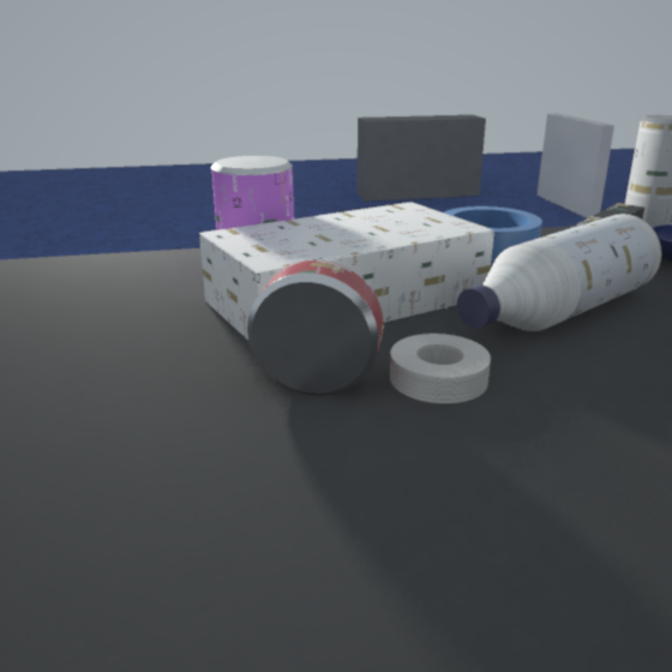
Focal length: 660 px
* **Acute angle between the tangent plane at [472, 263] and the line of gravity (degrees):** 0 degrees
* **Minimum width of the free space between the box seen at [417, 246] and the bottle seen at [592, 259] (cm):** 3cm
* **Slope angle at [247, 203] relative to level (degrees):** 90 degrees
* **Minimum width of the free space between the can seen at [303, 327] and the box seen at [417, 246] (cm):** 3cm
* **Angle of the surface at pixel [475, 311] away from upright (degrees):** 0 degrees
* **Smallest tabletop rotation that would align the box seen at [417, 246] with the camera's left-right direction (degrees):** 30 degrees
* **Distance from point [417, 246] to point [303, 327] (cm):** 16cm
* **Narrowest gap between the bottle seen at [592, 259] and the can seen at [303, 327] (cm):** 8cm
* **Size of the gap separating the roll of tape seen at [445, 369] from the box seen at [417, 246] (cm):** 7cm
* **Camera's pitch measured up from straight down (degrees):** 65 degrees
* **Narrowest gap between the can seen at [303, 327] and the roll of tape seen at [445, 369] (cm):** 1cm
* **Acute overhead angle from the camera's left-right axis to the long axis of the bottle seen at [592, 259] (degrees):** 40 degrees
